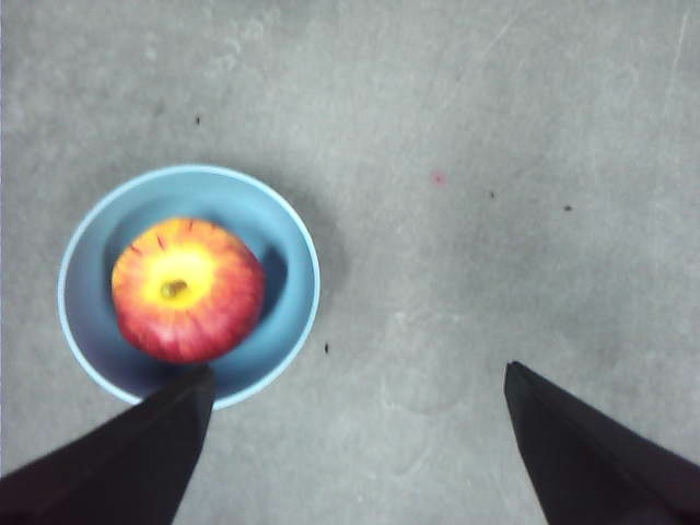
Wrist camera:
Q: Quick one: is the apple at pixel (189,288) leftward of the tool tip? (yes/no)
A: yes
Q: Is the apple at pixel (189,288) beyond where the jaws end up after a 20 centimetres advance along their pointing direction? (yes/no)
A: no
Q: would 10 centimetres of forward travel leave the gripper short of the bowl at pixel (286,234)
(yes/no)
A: yes
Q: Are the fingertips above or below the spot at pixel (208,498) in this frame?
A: above
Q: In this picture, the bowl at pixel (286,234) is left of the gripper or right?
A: left
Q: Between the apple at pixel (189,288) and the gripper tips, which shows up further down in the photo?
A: the gripper tips
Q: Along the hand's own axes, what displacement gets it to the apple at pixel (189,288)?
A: left 7.9 centimetres / down 2.2 centimetres / forward 10.4 centimetres
